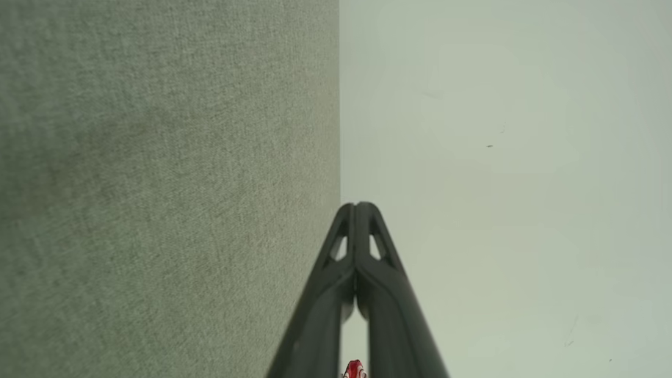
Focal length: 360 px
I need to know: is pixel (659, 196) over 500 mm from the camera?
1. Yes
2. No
2.

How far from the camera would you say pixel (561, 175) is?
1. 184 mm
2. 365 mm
2.

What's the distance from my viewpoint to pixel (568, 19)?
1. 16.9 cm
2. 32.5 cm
2.

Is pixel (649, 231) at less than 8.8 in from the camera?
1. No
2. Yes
1.

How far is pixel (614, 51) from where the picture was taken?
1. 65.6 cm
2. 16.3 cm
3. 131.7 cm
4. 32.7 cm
4.

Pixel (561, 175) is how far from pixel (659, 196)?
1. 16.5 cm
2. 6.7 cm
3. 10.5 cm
3.

